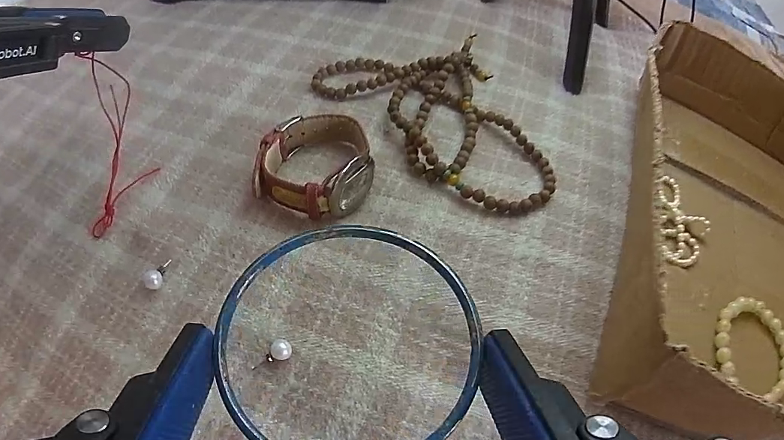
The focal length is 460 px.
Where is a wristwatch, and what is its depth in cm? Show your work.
Position in the image: (340, 194)
Edges: (254, 167), (373, 167)
Apparent span = 373 - 254 = 119 px
Actual span: about 5.7 cm
Distance from the camera = focal length * actual span / apparent span = 460 * 5.7 / 119 = 22.0 cm
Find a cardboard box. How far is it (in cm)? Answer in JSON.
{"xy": [732, 124], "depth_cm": 25.4}
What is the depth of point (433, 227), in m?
0.217
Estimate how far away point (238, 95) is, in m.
0.286
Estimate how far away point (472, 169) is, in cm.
24.1
